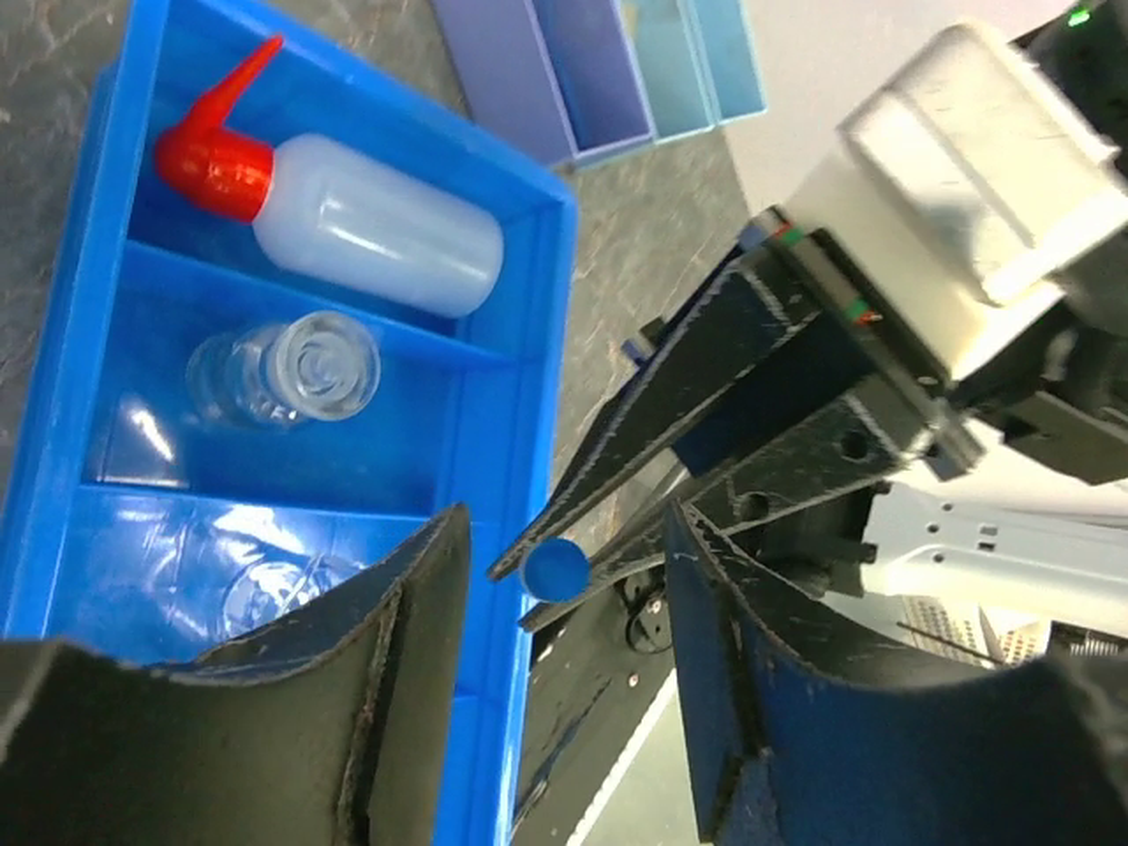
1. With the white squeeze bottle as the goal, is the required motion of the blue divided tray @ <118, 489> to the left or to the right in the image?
right
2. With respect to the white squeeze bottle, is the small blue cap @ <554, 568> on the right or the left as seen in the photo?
right
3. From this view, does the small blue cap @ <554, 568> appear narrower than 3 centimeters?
Yes.
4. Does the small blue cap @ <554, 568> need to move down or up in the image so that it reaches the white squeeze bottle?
up
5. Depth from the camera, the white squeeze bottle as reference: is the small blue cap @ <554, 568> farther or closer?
closer
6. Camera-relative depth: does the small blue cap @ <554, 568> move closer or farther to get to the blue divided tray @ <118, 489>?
farther
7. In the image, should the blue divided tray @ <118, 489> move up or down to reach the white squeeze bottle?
up
